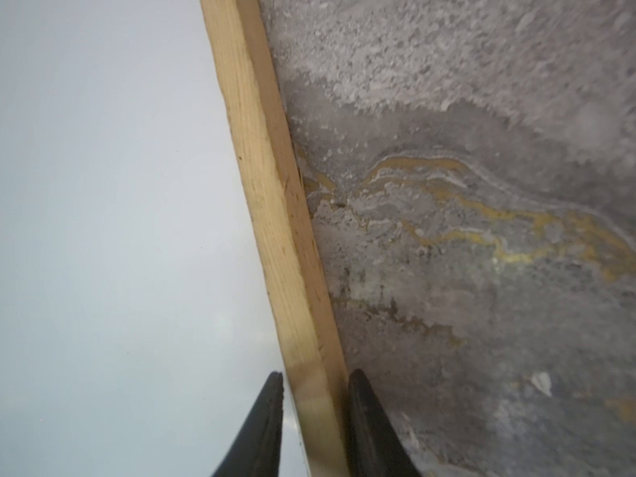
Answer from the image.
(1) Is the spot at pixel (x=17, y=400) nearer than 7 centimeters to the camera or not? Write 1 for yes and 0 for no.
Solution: 0
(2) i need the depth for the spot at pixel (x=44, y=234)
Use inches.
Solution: 6.4 inches
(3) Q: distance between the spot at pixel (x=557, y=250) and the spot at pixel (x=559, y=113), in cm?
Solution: 3.8 centimeters
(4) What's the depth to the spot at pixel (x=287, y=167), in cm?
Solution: 9.3 centimeters
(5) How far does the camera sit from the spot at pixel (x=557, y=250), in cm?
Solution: 8.0 centimeters
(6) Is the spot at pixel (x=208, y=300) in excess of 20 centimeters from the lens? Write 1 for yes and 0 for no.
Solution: 0
